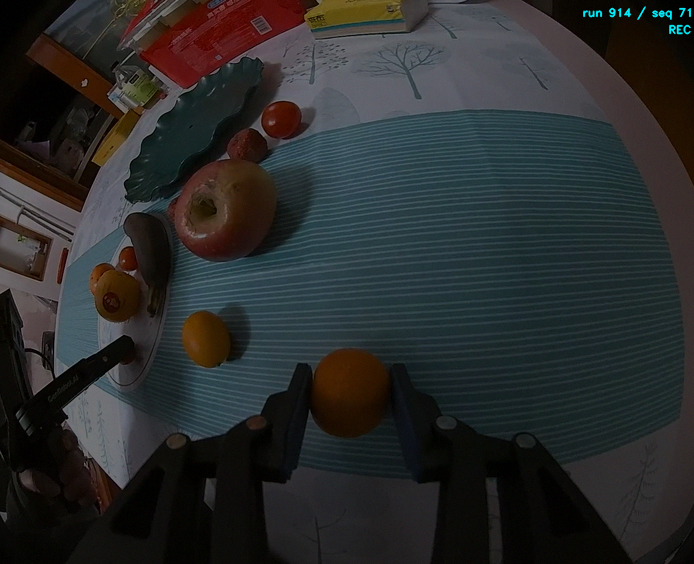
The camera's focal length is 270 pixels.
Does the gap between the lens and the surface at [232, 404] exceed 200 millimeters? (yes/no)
No
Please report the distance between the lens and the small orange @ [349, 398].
93 millimeters
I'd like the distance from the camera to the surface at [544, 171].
126 millimeters
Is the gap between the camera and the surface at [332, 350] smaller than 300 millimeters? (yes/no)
Yes
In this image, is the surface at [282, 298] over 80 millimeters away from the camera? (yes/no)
Yes
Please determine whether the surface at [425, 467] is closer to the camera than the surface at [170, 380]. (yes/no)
Yes
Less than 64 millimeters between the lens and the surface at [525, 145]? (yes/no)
No
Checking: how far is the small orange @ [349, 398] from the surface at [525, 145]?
182 millimeters
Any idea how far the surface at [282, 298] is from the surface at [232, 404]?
77 millimeters
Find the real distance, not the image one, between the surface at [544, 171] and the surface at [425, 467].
172 millimeters
